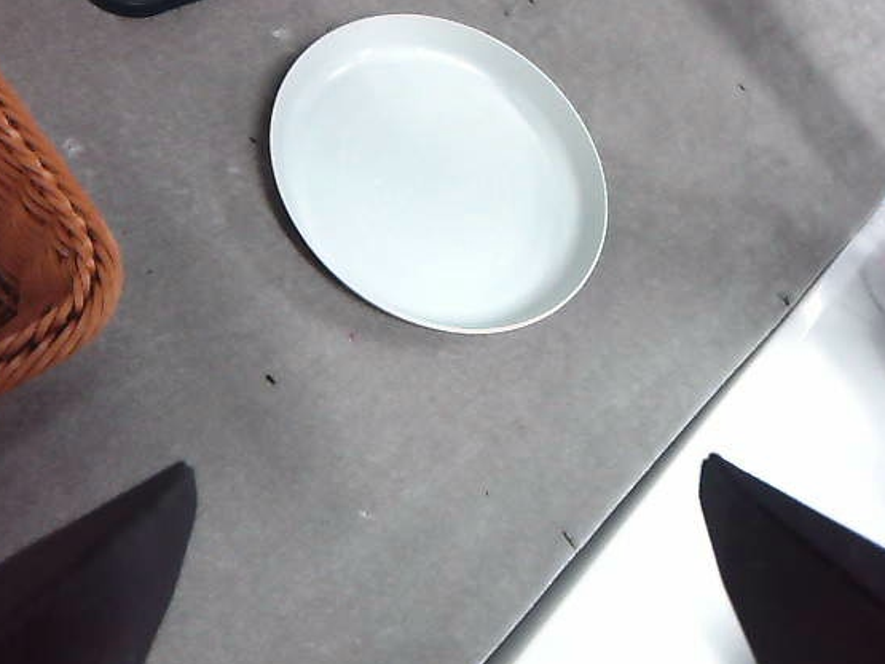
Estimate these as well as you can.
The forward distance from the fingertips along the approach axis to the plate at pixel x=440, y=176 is 287mm.
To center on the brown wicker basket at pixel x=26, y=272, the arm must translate left.
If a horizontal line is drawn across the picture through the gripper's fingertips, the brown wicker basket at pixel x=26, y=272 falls above it.
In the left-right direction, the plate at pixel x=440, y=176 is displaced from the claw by 6mm left.
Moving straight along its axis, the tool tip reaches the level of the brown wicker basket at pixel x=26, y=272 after 158mm.
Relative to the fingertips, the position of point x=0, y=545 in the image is lower.
